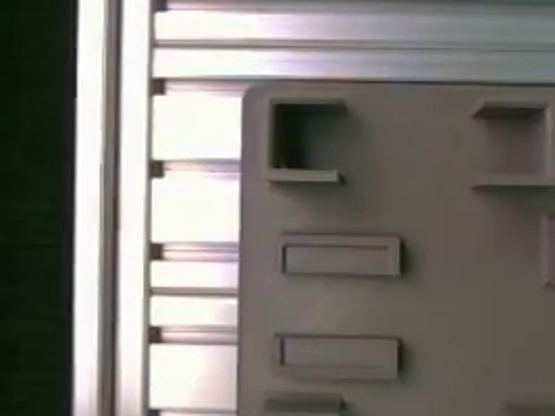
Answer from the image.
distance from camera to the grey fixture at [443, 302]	38.1 cm.
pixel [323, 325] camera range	38.7 cm.
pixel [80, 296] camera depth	40.7 cm.
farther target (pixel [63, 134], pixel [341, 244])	Pixel [63, 134].
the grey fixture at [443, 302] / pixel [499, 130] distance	8.5 cm.
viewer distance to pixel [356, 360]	37.7 cm.
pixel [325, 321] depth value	38.7 cm.
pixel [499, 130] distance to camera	37.8 cm.
